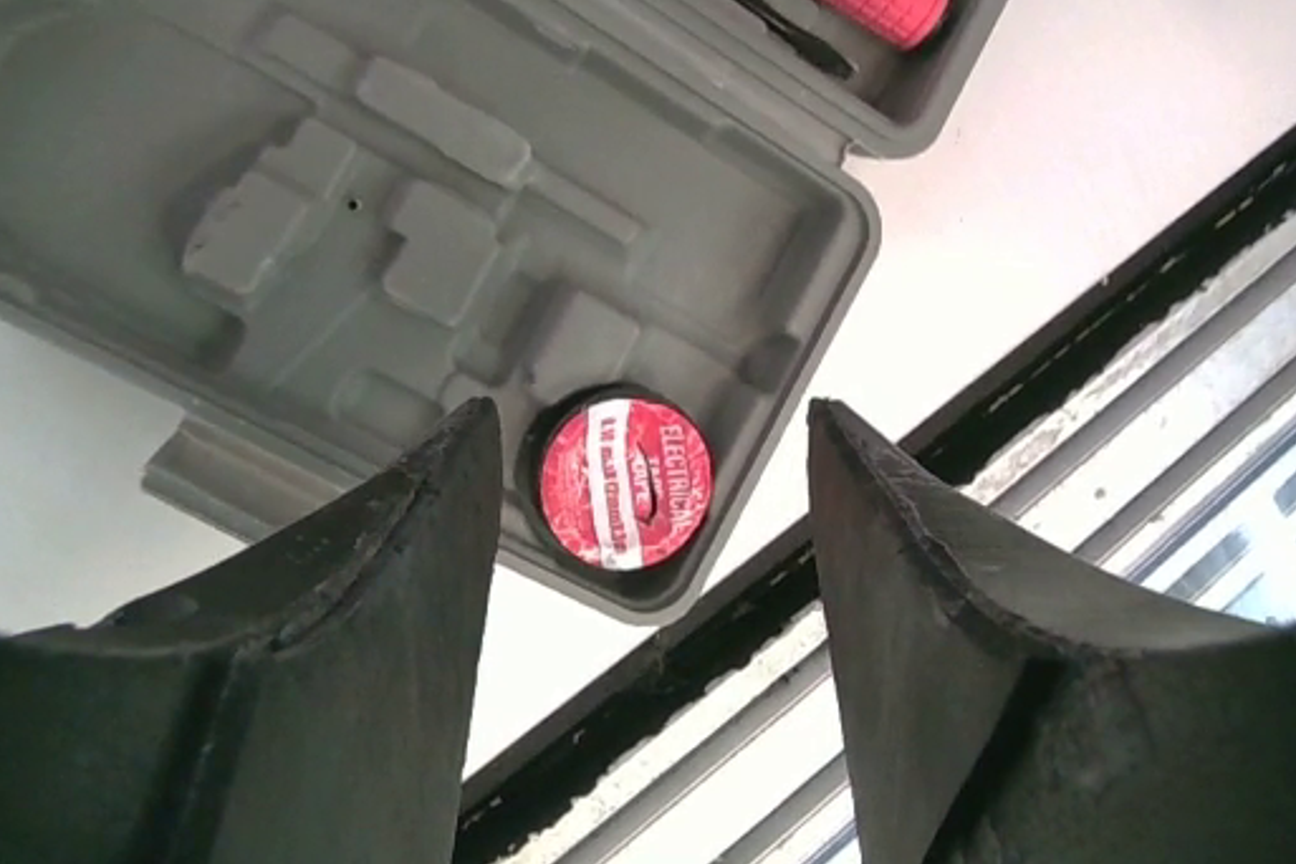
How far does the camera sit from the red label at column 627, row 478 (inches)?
9.3

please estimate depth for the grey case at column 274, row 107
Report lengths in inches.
8.9

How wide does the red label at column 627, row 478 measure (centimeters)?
4.1

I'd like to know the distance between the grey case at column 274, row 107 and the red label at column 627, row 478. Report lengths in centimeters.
12.0

